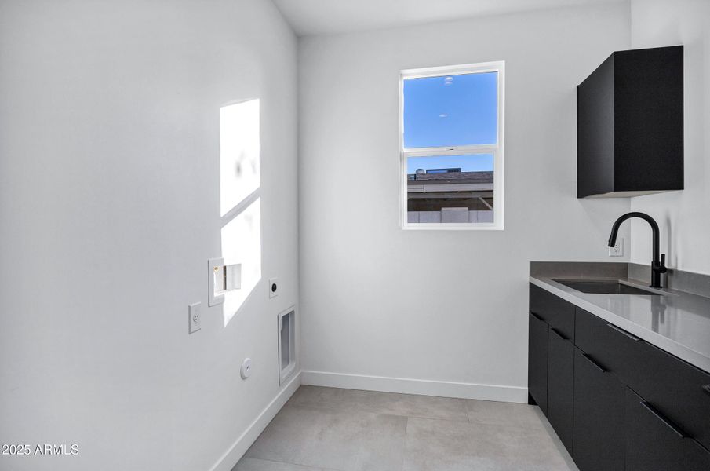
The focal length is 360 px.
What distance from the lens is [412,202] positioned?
2881 mm

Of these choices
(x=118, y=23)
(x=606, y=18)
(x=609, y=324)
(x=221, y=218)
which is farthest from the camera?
(x=606, y=18)

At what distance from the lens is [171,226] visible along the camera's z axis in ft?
4.87

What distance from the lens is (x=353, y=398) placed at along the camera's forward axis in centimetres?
274

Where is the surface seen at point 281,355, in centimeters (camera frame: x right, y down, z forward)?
(-55, 89, 268)

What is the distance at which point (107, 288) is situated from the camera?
3.85 ft

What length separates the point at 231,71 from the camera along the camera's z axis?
196cm

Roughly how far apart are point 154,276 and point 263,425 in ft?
4.60

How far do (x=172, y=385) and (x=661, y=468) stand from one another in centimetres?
175

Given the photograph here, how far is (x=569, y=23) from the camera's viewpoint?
2527 mm

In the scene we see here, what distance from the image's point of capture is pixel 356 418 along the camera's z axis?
96.3 inches

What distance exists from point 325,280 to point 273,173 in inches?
38.3

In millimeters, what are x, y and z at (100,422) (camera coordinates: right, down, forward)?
(-816, 600, 1157)

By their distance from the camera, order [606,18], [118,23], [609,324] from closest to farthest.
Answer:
[118,23] < [609,324] < [606,18]

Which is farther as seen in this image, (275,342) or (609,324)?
(275,342)

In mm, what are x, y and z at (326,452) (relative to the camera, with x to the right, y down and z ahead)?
(-162, 1240, 2062)

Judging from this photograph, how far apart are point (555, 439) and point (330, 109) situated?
108 inches

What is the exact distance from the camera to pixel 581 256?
8.36 ft

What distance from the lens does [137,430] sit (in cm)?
130

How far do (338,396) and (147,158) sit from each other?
2182 mm

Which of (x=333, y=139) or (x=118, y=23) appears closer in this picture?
(x=118, y=23)

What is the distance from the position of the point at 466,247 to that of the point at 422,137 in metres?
0.92

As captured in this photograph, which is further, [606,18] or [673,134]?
[606,18]
